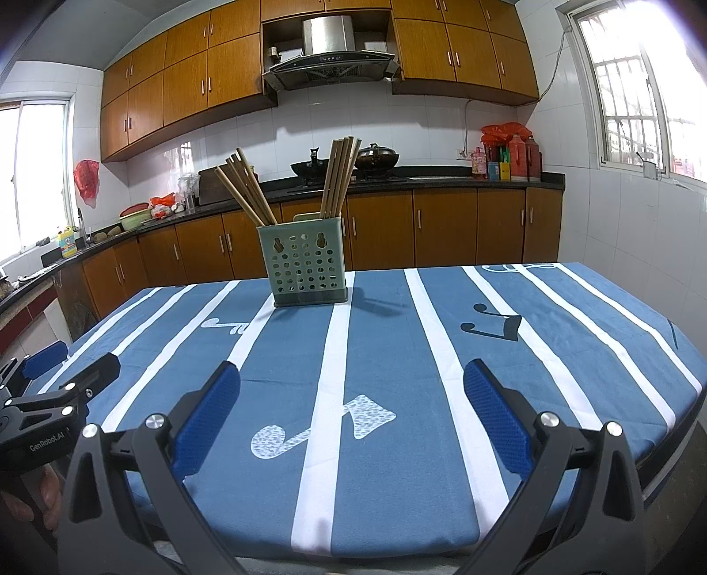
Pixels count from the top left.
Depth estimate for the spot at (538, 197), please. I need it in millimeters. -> about 1450 millimeters
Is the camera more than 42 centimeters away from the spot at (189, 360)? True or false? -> false
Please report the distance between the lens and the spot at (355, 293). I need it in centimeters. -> about 48.5 centimeters
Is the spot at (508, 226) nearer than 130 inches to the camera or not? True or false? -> true
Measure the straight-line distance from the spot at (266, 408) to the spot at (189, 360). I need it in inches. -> about 6.3 inches
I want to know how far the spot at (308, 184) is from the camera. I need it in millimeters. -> about 1663 millimeters
